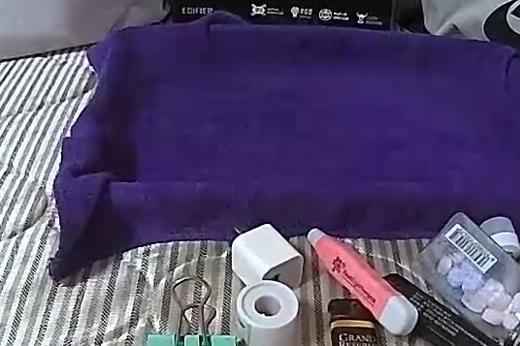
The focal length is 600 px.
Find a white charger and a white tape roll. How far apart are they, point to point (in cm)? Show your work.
White charger: at (266, 256), depth ≈ 30.0 cm
White tape roll: at (266, 324), depth ≈ 26.7 cm
Difference in the image plane ≈ 3.1 cm
Depth difference = 30.0 - 26.7 = 3.3 cm
Straight-line distance = √(difference in the image plane² + depth difference²) = √(3.1² + 3.3²) = 4.5 cm
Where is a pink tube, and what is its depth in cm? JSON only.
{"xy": [358, 280], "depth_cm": 30.0}
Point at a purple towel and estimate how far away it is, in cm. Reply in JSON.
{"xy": [319, 128], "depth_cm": 41.5}
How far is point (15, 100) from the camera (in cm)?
44.5
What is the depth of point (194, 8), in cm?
52.6
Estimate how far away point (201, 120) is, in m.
0.42
